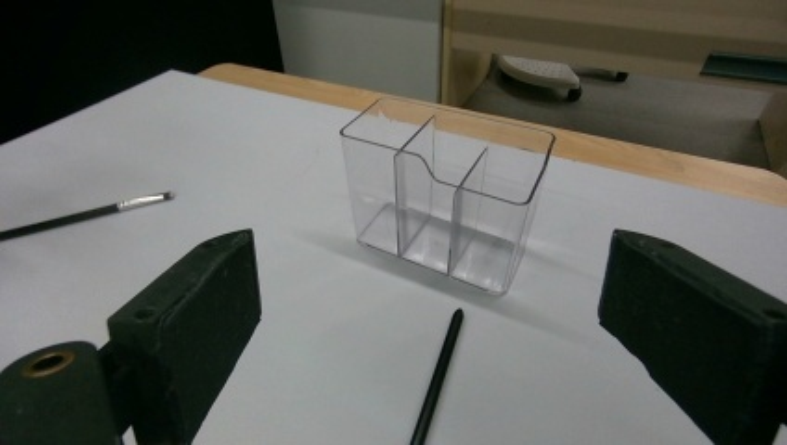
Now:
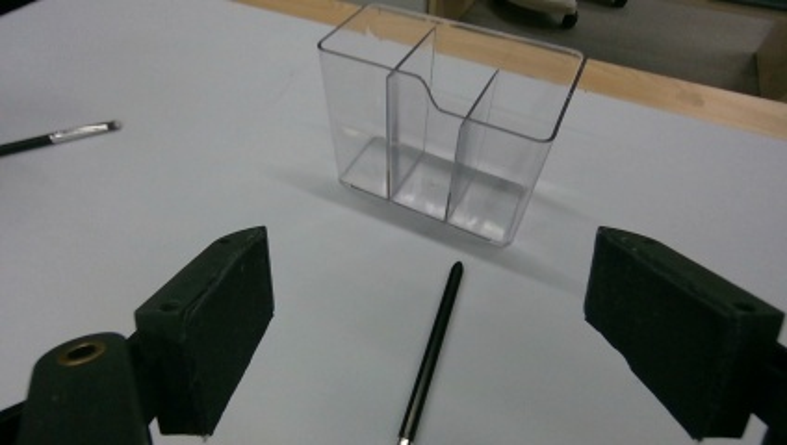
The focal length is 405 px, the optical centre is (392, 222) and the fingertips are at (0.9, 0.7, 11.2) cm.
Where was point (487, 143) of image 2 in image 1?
[483, 207]
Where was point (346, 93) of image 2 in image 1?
[362, 168]
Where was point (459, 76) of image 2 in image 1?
[457, 152]
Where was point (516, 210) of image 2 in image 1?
[509, 264]
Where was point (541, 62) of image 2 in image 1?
[525, 139]
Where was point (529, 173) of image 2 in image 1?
[514, 230]
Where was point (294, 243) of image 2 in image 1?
[315, 295]
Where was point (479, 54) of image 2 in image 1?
[473, 134]
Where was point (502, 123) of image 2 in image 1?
[490, 189]
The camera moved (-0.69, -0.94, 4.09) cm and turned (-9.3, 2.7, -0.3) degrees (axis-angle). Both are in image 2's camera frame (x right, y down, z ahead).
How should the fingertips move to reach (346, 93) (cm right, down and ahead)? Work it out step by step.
Same point in image 1: (362, 168)
Lens distortion: small
Without the rotation = (362, 168) rotated by (9.3, -2.7, 0.3) degrees = (342, 98)
Shift in y = 98 - 93 = 5 px, too small to triangulate
Depth by eye ~ 21.9 cm
Right of the camera = (x - centre x) * depth / focal length = (346 - 392) * 21.9 / 405 = -2.5 cm
Down from the camera = (y - centre y) * depth / focal length = (93 - 222) * 21.9 / 405 = -7.0 cm
Offset = (right, down, depth) - fingertips = (-2.5, -7.0, 21.9) - (0.9, 0.7, 11.2) = (-3.4, -7.7, 10.7) cm
Would closing now pinch that exact spot? no
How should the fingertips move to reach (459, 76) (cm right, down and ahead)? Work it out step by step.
Same point in image 1: (457, 152)
Lens distortion: small
Without the rotation = (457, 152) rotated by (9.3, -2.7, 0.3) degrees = (440, 83)
Shift in x = 440 - 459 = -19 px
Pixels from centre = 440 - 392 = 48 px
Depth = (focal length * move right - pixels from centre * move ahead) / shift = (405 * (-0.69) - 48 * 4.09) / (-19) = (-279.45 - 196.32) / (-19) = -475.77 / (-19) = 25.0 cm
Right of the camera = (x - centre x) * depth / focal length = (459 - 392) * 25.0 / 405 = 4.1 cm
Down from the camera = (y - centre y) * depth / focal length = (76 - 222) * 25.0 / 405 = -9.0 cm
Offset = (right, down, depth) - fingertips = (4.1, -9.0, 25.0) - (0.9, 0.7, 11.2) = (3.2, -9.7, 13.8) cm
Would closing now pinch that exact spot? no
